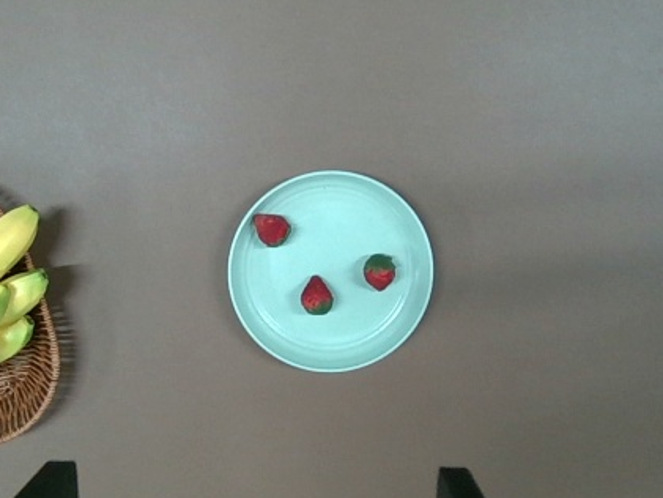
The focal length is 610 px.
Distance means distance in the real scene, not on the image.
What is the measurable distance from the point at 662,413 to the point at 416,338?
0.922 feet

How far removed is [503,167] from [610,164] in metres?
0.11

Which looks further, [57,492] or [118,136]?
[118,136]

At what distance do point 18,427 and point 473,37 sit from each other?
0.59m

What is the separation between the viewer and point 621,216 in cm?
62.8

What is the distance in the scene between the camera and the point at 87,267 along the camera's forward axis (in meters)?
0.60

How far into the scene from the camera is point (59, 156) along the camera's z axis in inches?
22.95

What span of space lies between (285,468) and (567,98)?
0.47 metres

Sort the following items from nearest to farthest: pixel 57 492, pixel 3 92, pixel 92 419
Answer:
pixel 57 492, pixel 3 92, pixel 92 419

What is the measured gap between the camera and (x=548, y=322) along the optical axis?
2.103 ft

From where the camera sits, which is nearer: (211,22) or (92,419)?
(211,22)

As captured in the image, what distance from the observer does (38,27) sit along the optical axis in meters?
0.56

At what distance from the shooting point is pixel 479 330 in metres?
0.64

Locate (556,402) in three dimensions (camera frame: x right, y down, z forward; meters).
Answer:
(0.238, 0.164, 0.655)

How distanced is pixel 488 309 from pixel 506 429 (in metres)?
0.14

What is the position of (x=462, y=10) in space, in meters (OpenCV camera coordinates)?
(0.122, -0.223, 0.586)

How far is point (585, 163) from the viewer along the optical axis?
61.7cm

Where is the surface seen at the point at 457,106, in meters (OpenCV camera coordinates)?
(0.120, -0.137, 0.601)

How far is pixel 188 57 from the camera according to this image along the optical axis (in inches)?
22.69

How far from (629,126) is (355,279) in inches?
12.03

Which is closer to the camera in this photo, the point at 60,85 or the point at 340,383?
the point at 60,85

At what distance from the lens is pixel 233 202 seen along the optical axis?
0.60 metres

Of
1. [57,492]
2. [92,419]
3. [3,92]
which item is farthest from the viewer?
[92,419]
